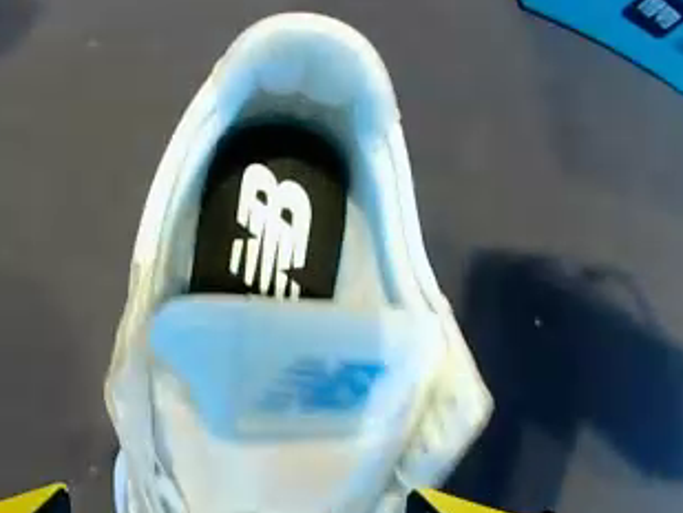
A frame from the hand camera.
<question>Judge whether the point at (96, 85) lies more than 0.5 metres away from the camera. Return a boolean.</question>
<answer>false</answer>
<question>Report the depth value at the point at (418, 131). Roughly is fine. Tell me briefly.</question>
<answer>Looks like 0.26 metres.</answer>
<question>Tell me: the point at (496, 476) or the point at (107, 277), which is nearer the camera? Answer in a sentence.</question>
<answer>The closer one is the point at (107, 277).</answer>
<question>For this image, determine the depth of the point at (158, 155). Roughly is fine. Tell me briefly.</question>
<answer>0.22 metres.</answer>
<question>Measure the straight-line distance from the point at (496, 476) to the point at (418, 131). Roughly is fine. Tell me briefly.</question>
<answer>About 0.20 metres, straight-line.</answer>
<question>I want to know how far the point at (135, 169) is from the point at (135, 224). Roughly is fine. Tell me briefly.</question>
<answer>About 0.03 metres, straight-line.</answer>
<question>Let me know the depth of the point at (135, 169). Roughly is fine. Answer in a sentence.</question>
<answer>The camera is 0.21 metres from the point at (135, 169).</answer>
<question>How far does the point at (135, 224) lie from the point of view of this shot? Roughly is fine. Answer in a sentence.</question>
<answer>The camera is 0.21 metres from the point at (135, 224).</answer>
